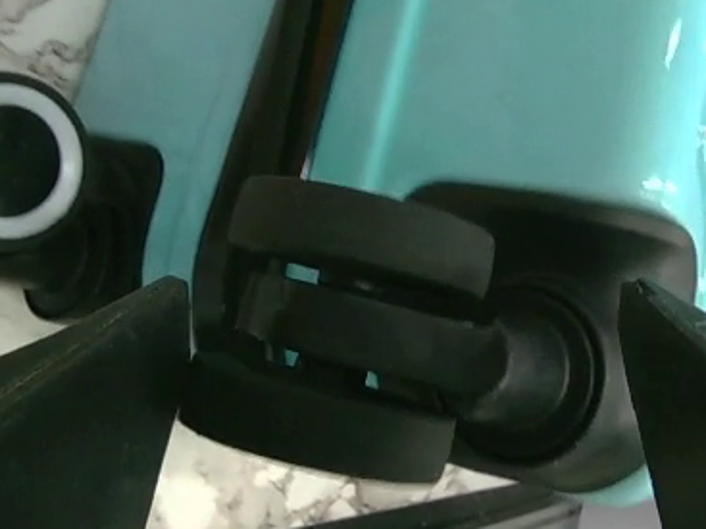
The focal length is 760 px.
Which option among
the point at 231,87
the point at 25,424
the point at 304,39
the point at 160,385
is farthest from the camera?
the point at 231,87

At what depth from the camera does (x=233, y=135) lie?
0.795ft

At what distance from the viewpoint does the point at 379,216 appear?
0.494 ft

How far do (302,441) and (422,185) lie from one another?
0.089m

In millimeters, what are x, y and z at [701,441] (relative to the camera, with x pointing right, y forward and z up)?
(47, 100, -24)

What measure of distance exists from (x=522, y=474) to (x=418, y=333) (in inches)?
2.49

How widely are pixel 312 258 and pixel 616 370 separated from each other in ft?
0.262

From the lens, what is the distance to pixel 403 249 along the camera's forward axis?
150 mm

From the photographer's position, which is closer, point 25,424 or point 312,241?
point 25,424

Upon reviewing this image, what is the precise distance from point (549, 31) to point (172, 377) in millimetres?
132

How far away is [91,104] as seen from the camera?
28.9cm

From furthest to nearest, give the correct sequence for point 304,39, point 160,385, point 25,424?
1. point 304,39
2. point 160,385
3. point 25,424

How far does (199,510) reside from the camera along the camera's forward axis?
394mm

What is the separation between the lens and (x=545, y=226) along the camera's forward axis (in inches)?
7.45

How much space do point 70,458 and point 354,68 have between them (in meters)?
0.146

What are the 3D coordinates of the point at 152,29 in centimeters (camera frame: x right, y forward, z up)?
(-7.6, 28.8, 8.9)

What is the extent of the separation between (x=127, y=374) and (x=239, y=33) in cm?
17.1

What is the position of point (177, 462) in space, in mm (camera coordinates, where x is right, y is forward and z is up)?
(-82, 377, -93)

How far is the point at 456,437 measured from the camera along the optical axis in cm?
19.2

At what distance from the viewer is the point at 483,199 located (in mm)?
198

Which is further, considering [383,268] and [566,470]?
[566,470]

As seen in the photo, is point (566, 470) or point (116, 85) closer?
point (566, 470)

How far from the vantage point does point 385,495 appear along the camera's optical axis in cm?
53.9
